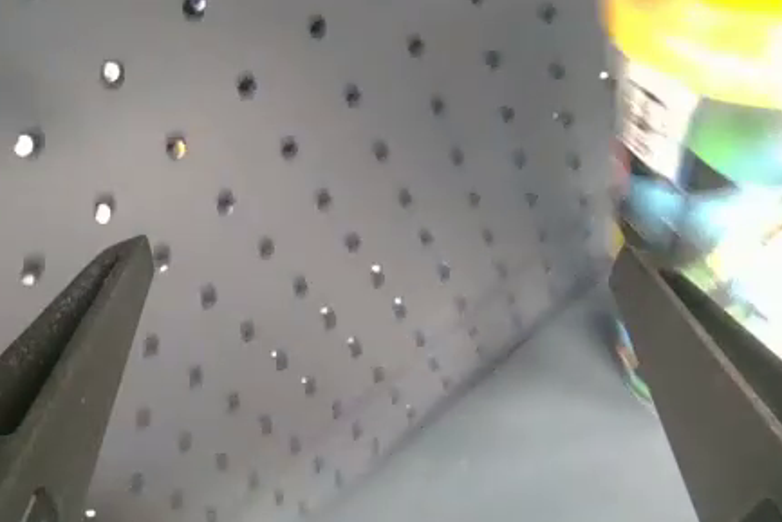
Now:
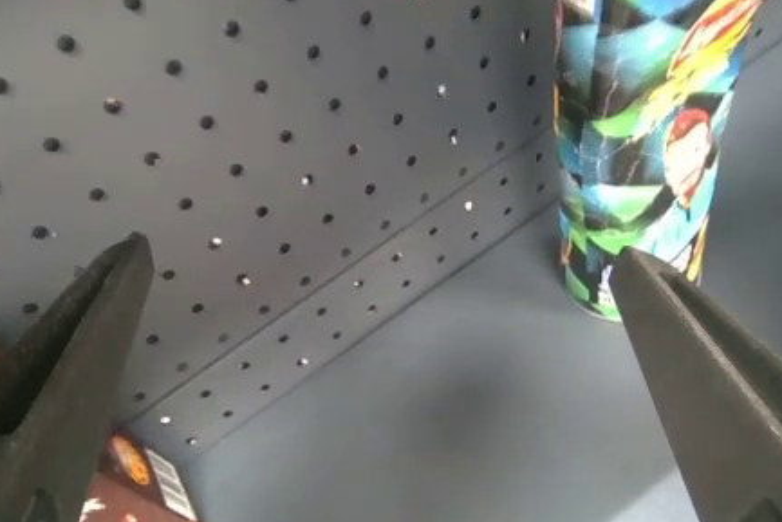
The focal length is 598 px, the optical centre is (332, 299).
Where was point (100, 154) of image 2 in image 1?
hidden
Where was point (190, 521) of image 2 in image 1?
out of view
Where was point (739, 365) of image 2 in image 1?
on the gripper
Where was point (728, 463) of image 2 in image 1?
on the gripper
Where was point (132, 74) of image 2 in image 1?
hidden
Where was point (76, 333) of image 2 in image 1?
on the gripper
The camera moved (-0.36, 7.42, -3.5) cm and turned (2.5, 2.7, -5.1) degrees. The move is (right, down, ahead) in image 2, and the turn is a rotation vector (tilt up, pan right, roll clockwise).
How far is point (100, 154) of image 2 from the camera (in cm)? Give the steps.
Match in image 1: hidden, so can't triangulate
Depth ≈ 19.9 cm
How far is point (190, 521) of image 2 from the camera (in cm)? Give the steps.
Match in image 1: out of view, so can't triangulate
Depth ≈ 27.7 cm
